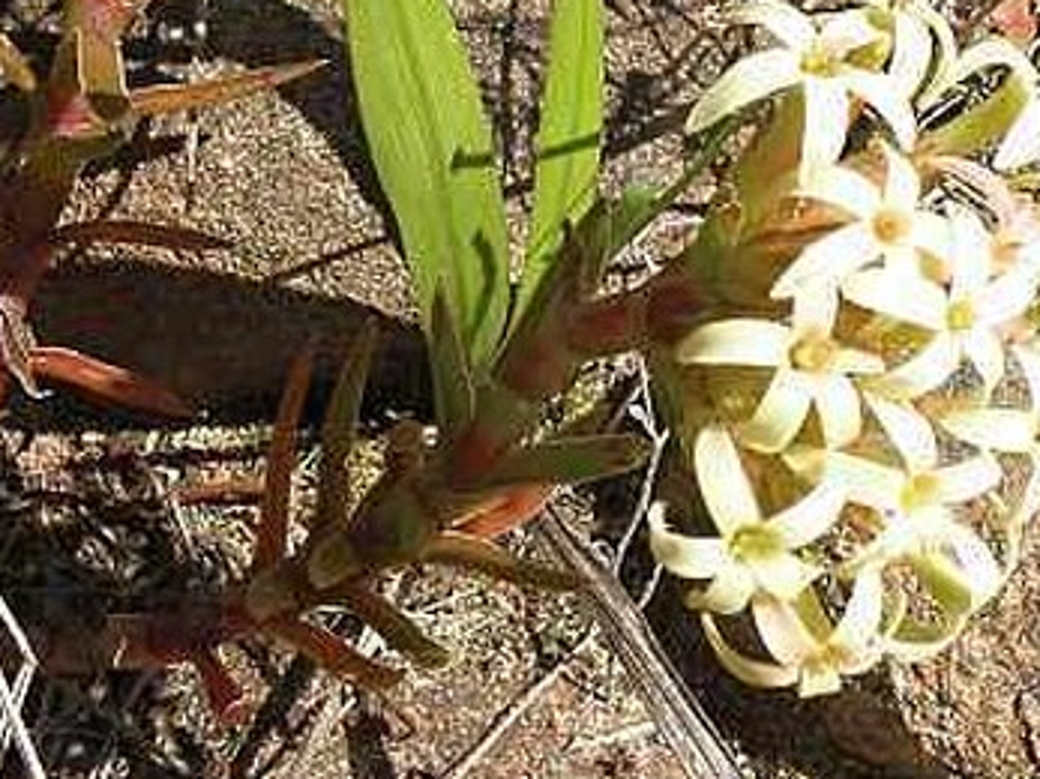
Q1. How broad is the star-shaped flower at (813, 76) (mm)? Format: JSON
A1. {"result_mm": 17}

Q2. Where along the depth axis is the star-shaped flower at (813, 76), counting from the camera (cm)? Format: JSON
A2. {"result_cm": 32.8}

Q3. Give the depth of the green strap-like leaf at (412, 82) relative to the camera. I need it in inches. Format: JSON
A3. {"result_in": 13.6}

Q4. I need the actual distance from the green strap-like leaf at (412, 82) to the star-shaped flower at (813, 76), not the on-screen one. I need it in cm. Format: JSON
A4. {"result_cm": 4.2}

